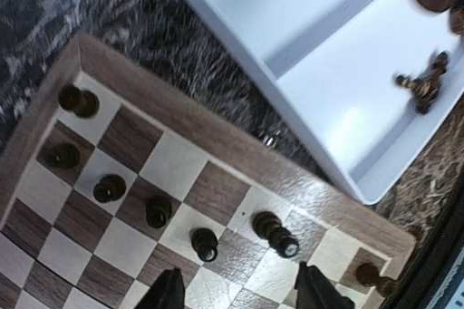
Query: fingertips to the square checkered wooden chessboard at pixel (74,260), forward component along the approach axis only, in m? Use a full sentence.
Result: The gripper's remaining advance to be level with the square checkered wooden chessboard at pixel (74,260) is 0.050 m.
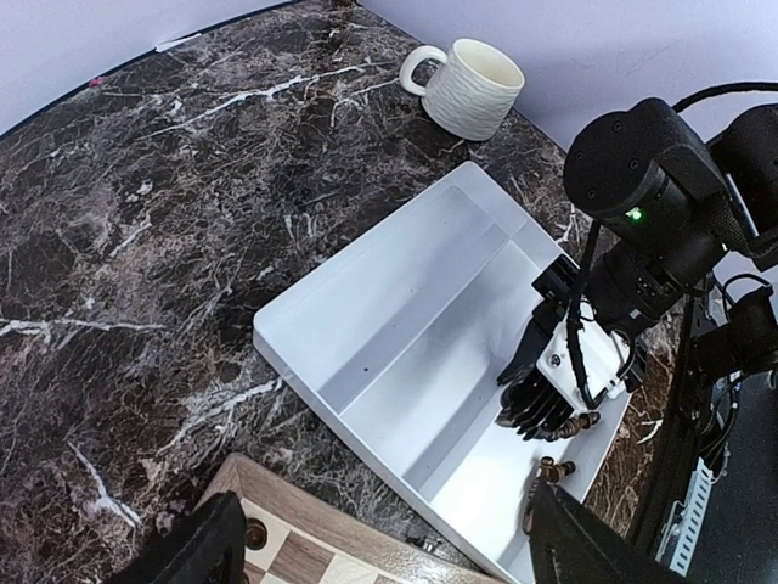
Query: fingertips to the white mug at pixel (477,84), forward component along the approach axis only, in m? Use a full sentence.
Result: The gripper's remaining advance to be level with the white mug at pixel (477,84) is 0.385 m.
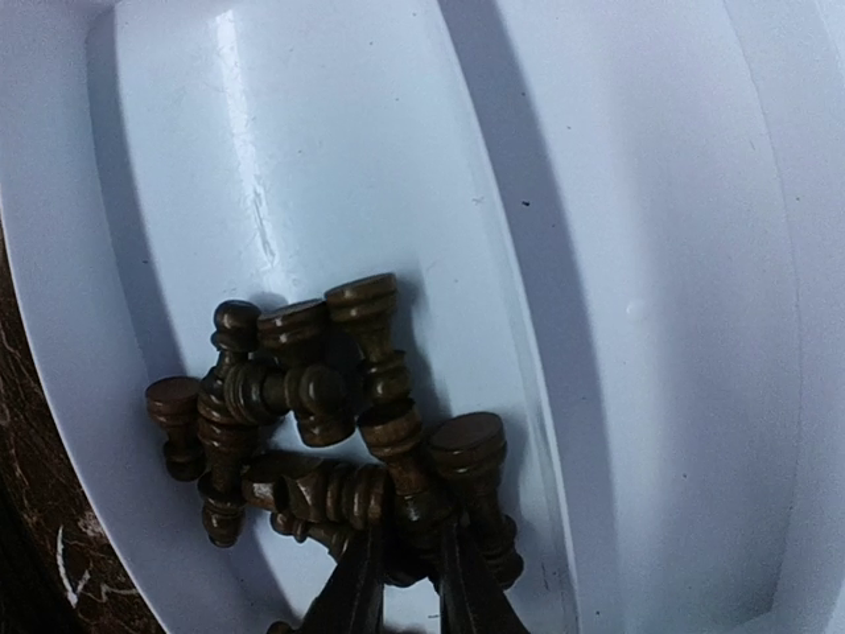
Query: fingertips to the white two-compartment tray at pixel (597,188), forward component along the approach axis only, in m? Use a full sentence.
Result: The gripper's remaining advance to be level with the white two-compartment tray at pixel (597,188) is 0.034 m.
